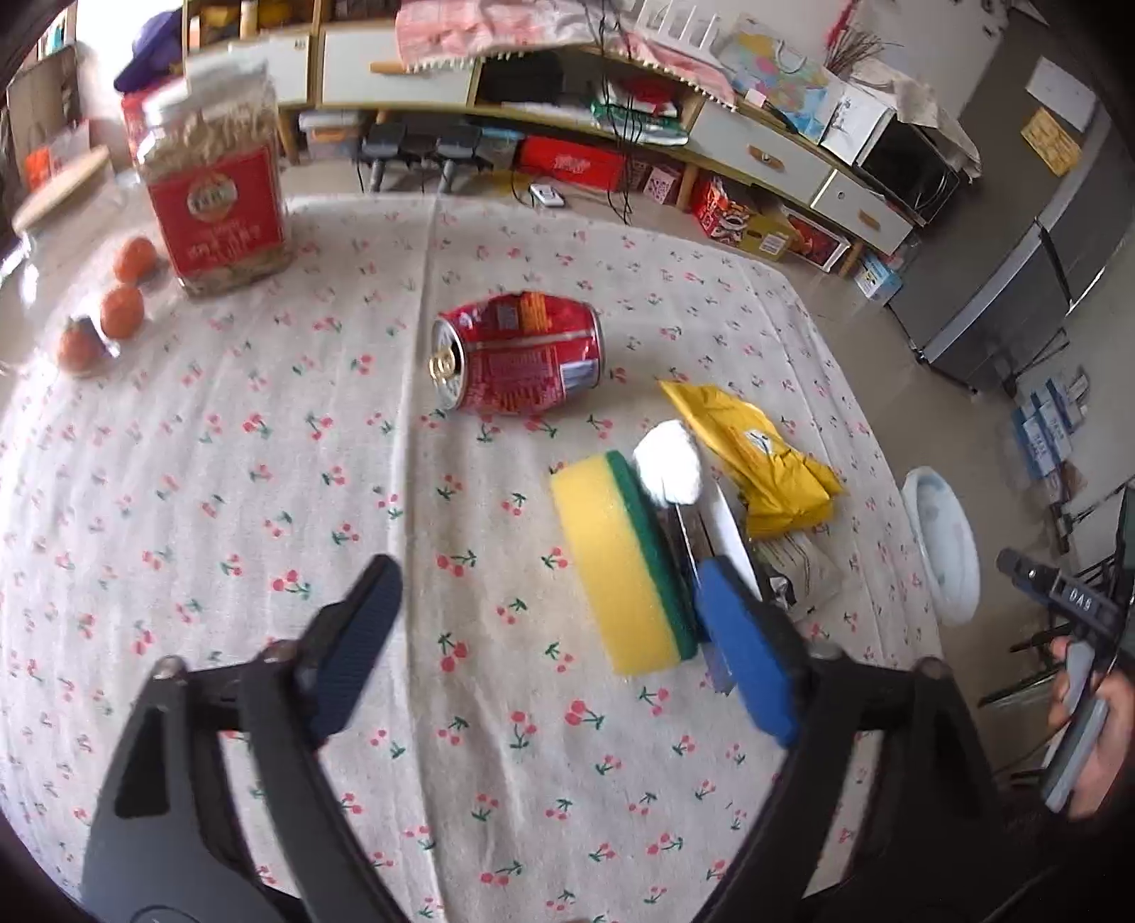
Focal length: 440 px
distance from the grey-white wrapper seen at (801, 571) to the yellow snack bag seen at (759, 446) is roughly 7.8 centimetres
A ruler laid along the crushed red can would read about 9.1 centimetres.
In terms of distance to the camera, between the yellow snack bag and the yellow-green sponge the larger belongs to the yellow snack bag.
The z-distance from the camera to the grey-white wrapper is 19.9 centimetres.
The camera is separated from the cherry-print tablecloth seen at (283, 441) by 19.0 centimetres.
